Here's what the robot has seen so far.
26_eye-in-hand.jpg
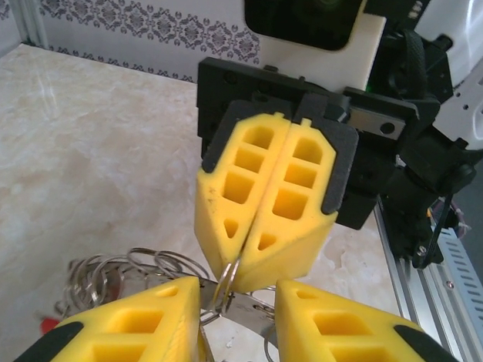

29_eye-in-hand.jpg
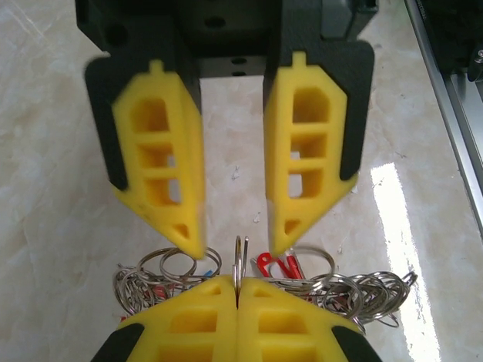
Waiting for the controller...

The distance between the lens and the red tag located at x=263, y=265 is 10.8 inches.
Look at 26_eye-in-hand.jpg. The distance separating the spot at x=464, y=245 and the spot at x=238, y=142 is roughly 19.3 inches.
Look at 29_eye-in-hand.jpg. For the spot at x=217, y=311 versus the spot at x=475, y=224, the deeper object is the spot at x=475, y=224.
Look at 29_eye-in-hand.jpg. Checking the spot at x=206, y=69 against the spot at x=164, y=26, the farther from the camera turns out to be the spot at x=206, y=69.
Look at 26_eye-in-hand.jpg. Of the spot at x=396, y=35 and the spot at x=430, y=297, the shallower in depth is the spot at x=396, y=35.
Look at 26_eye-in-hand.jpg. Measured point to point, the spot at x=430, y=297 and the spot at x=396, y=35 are 13.0 inches apart.
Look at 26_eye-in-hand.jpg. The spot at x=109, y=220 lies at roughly 14.5 inches from the camera.
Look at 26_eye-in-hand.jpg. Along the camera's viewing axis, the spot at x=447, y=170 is 14.6 inches out.
